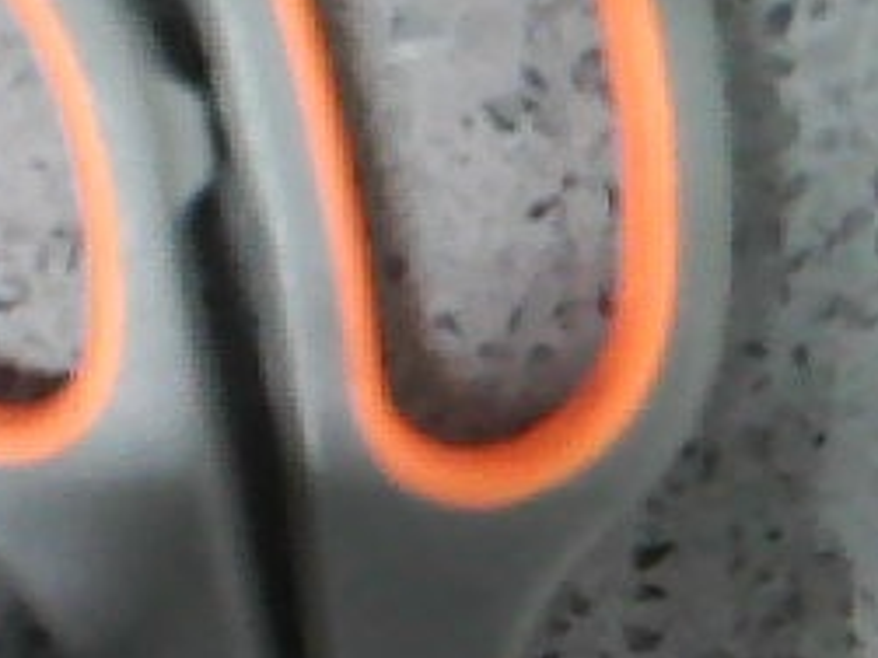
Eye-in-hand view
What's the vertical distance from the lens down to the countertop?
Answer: It's 12.5 centimeters up.
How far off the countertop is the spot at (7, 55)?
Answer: It's 0.0 centimeters up.
